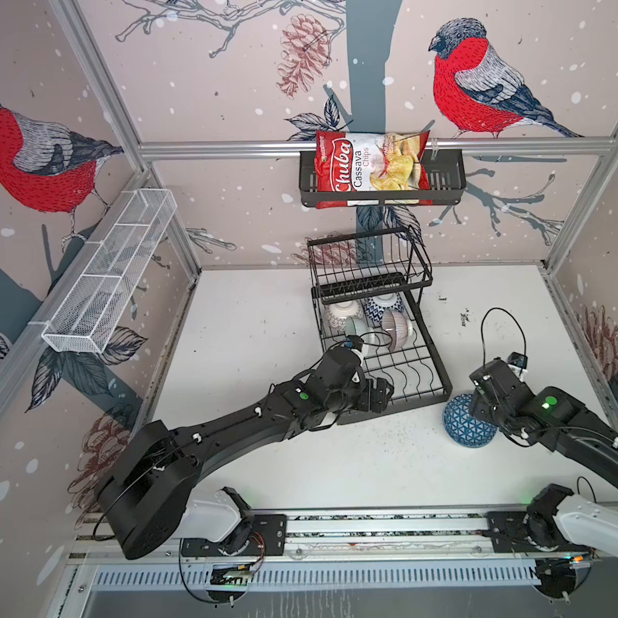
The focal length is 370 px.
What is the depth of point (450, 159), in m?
0.959
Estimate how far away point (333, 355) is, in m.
0.643
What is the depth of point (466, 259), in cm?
126.7
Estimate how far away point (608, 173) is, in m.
0.983
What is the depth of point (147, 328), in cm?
101.8
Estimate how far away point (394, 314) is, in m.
0.961
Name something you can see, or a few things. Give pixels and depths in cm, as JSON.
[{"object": "red cassava chips bag", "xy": [345, 161], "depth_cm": 89.0}, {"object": "white wire mesh basket", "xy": [83, 318], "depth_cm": 71.3}]
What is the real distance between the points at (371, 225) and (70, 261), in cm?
76.3
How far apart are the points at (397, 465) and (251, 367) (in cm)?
44.4
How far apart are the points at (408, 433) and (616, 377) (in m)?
0.577
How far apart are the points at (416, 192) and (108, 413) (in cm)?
88.4
